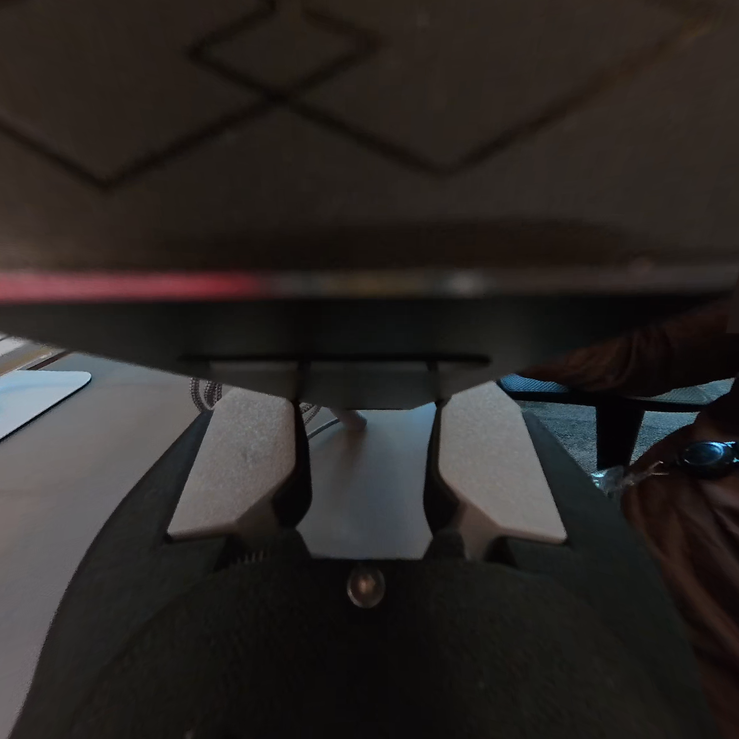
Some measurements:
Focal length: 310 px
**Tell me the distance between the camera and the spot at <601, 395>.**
0.406 meters

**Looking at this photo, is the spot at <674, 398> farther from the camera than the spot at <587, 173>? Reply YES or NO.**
YES

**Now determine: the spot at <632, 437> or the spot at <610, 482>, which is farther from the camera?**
The spot at <632, 437>

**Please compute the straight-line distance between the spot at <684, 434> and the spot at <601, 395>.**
0.132 meters

